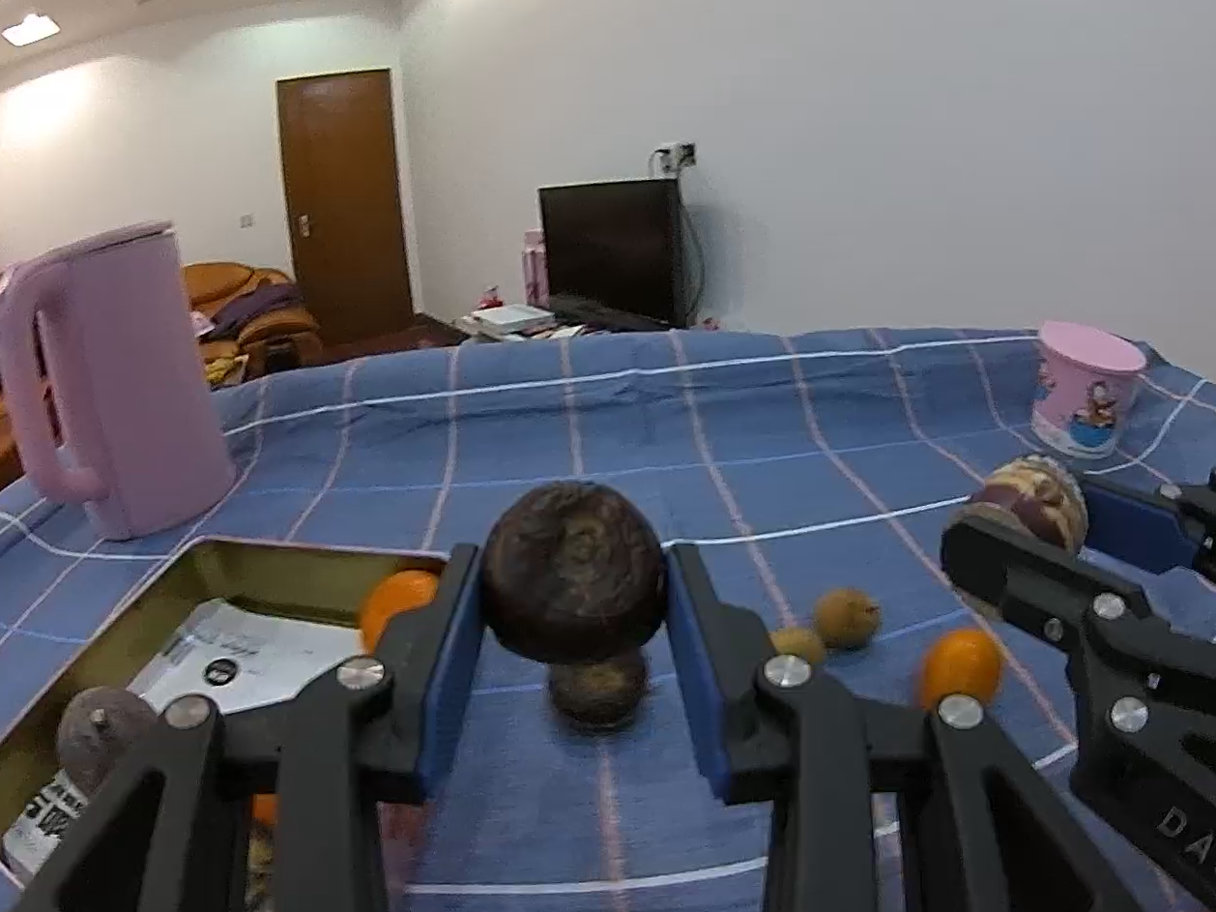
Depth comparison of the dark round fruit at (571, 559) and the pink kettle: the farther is the pink kettle.
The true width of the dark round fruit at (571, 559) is 35mm.
